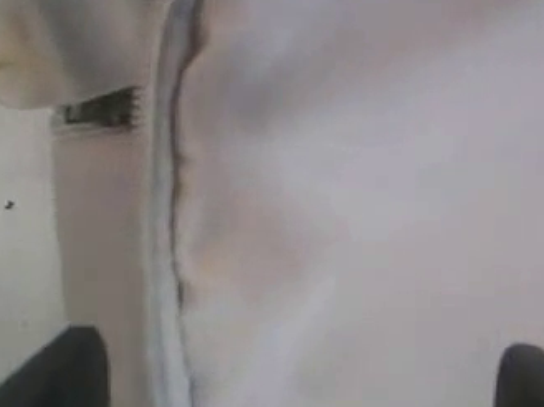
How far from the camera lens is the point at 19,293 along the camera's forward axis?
303 millimetres

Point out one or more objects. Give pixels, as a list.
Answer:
- grey piping (162,149)

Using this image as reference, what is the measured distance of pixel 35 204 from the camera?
11.97 inches

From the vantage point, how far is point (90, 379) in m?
0.108

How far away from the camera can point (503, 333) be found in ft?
0.904
